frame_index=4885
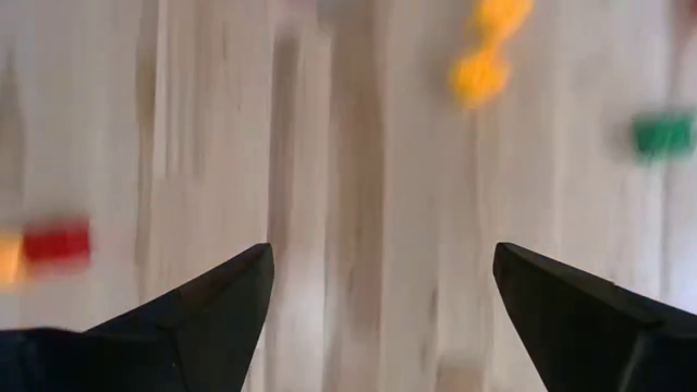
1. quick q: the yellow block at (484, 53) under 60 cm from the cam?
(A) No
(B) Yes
(B) Yes
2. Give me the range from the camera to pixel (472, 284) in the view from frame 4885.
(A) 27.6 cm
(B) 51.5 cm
(A) 27.6 cm
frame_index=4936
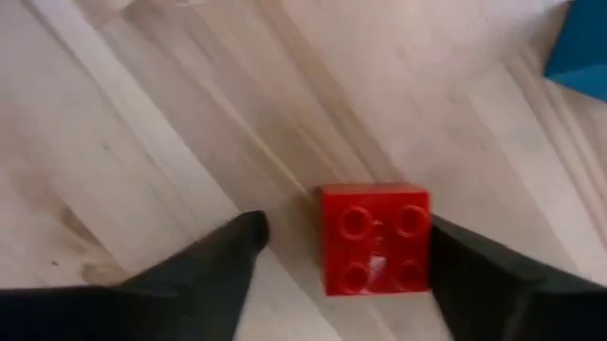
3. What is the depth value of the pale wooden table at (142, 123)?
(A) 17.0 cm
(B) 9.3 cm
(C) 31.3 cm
(B) 9.3 cm
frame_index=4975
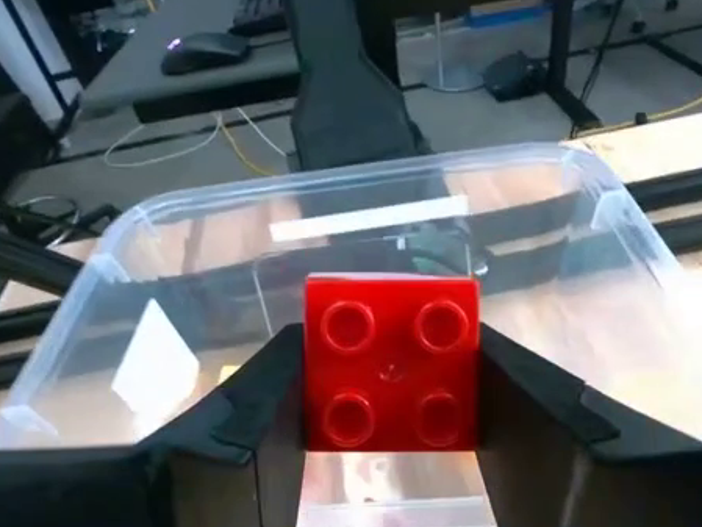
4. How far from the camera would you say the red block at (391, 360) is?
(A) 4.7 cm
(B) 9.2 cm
(B) 9.2 cm
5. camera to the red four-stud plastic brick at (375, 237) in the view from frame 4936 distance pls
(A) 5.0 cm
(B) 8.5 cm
(B) 8.5 cm
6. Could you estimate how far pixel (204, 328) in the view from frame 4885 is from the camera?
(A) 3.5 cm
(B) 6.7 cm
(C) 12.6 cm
(B) 6.7 cm
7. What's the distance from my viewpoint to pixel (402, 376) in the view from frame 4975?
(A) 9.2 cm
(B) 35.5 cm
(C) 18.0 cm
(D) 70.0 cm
(A) 9.2 cm
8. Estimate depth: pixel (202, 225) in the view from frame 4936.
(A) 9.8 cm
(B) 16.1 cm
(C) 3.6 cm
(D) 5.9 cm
(A) 9.8 cm
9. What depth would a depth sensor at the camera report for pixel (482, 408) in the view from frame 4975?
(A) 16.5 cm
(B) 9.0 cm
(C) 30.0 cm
(B) 9.0 cm
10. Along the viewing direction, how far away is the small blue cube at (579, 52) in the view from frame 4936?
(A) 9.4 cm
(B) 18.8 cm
(A) 9.4 cm
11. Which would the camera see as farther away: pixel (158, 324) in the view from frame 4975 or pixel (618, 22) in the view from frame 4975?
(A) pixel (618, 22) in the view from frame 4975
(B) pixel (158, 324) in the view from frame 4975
(A) pixel (618, 22) in the view from frame 4975
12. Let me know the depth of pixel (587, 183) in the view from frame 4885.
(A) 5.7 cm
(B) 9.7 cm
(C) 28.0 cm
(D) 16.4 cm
(C) 28.0 cm
